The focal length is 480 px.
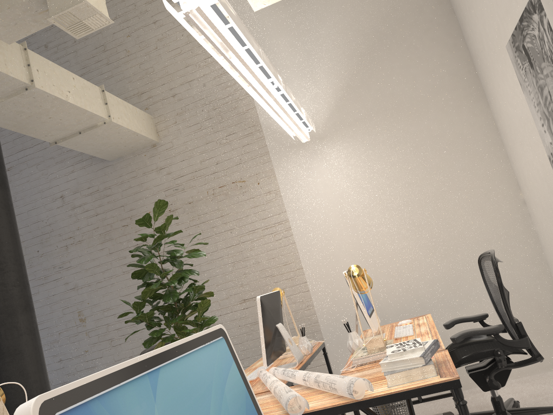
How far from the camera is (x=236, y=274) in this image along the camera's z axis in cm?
461

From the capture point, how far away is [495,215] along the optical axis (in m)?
4.05

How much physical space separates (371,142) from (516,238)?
4.83 feet

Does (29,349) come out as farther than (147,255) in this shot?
Yes

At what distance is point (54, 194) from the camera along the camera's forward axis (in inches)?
205

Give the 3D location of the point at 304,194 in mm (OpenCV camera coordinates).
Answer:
(266, -194, 4492)

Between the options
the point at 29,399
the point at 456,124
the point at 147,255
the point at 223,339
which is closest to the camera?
the point at 223,339

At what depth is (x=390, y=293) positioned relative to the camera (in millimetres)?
4224

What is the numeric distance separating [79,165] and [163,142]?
1.02m

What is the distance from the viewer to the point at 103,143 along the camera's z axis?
178 inches

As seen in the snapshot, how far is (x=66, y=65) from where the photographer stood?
208 inches

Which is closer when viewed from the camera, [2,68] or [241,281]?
[2,68]

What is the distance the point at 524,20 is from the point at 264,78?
1496mm

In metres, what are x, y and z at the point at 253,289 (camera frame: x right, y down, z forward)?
(-0.22, 0.71, 4.55)

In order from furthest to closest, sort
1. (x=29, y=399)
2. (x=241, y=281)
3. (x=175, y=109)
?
1. (x=175, y=109)
2. (x=241, y=281)
3. (x=29, y=399)

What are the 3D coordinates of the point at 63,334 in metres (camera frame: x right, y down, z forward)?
(-2.25, 1.26, 5.05)

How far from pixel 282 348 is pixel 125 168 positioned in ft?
9.22

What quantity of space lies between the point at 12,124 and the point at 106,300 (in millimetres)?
2035

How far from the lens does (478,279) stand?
405 centimetres

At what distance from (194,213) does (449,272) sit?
244 cm

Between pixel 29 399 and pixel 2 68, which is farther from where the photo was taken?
pixel 29 399

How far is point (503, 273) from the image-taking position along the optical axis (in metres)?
4.00

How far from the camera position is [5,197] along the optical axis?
3.98 m
